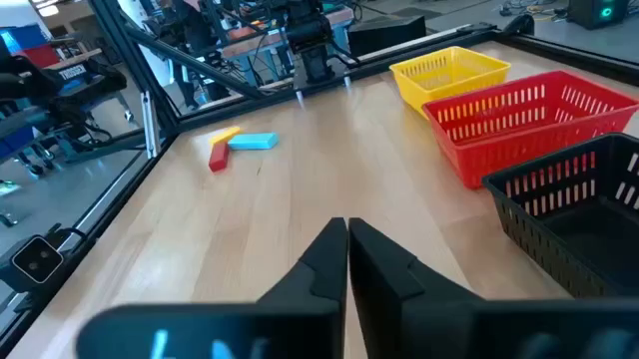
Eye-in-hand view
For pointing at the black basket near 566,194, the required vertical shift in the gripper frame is down.
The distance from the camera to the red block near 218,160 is 0.507 m.
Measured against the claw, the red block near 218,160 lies left.
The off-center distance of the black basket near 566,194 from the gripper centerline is 0.183 m to the right.
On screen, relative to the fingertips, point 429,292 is lower.
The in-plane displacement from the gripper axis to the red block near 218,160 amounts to 0.170 m to the left and 0.096 m down.
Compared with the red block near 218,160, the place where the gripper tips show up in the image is lower.
